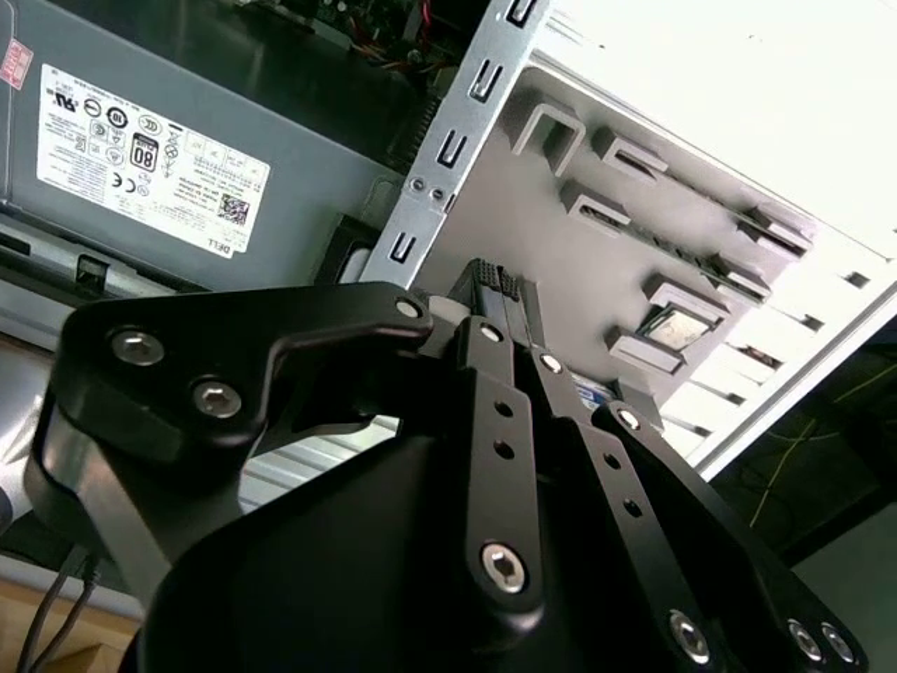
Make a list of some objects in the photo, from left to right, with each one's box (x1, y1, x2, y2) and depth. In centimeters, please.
1. gray power supply unit: [0, 0, 485, 296]; 19.0 cm
2. silver metal computer case: [0, 0, 894, 478]; 19.1 cm
3. black cable: [15, 545, 76, 673]; 48.6 cm
4. black cable: [732, 465, 797, 543]; 167.6 cm

